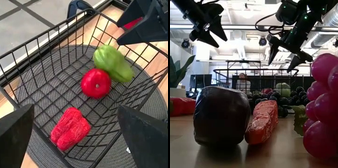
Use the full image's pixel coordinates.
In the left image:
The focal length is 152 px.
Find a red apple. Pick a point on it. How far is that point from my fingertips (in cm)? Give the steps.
Where the fingertips would meet: at (79, 111), depth: about 11.0 cm
Red apple: at (96, 83), depth: about 33.0 cm
Ahead = object depth - fingertip depth = 33.0 - 11.0 = 22.0 cm
Right of the fingertips: about 5.7 cm
Down from the fingertips: about -2.2 cm
Total distance = sqrt(ahead^2 + right^2 + down^2) = sqrt(22.0^2 + 5.7^2 + (-2.2)^2) = 22.8 cm
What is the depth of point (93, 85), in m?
0.331
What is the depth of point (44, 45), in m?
0.426
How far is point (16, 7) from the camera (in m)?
1.896
